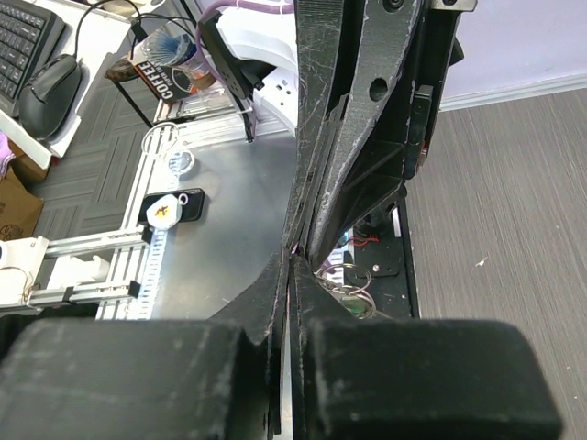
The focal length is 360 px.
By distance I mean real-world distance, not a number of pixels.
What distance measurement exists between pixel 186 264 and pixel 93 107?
2358mm

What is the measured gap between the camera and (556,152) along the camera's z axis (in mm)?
594

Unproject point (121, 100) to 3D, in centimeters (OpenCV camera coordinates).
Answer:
(-119.2, -82.0, 245.1)

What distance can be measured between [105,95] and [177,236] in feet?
7.595

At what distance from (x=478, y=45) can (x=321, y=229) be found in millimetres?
682

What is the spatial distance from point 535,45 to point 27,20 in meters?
0.819

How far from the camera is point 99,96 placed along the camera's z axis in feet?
8.390

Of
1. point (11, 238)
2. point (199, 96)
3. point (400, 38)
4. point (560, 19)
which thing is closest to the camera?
point (400, 38)

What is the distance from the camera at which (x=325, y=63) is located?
0.501 feet

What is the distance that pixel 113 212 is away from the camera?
1.944 metres

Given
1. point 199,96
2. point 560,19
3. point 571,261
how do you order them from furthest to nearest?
point 199,96 → point 560,19 → point 571,261

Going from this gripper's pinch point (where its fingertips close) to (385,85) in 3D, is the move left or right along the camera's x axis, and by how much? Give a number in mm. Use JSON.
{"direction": "right", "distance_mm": 40}

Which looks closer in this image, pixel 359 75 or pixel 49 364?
pixel 49 364

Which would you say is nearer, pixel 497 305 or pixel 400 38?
pixel 400 38

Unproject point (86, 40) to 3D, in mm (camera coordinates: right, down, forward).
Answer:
(-248, -213, 423)

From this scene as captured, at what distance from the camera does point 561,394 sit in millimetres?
446

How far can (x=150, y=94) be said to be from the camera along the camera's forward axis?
7.371 ft

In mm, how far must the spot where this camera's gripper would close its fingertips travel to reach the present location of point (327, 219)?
25

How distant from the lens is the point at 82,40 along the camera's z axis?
1.398 feet

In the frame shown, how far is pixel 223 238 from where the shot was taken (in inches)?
27.63

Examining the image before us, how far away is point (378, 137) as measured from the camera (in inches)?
7.23

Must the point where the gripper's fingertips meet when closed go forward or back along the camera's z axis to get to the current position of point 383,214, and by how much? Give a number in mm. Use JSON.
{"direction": "forward", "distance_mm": 373}

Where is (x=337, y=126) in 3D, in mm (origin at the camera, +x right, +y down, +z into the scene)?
(18, -40, 156)

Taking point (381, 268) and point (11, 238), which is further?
point (11, 238)

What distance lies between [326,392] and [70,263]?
0.899 m

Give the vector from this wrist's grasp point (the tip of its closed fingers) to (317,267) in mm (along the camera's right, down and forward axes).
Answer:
(13, 3, 12)

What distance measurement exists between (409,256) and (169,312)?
0.439 m
